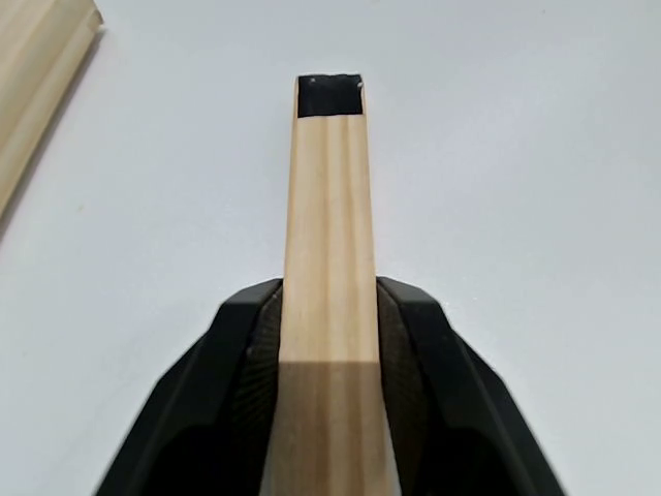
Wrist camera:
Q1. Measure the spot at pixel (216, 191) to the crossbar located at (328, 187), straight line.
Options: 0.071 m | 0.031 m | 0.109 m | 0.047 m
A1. 0.047 m

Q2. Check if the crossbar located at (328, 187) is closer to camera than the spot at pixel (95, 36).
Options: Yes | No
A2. Yes

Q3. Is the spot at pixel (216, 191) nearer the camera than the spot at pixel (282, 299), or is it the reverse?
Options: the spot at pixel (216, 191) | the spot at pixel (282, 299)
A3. the spot at pixel (282, 299)

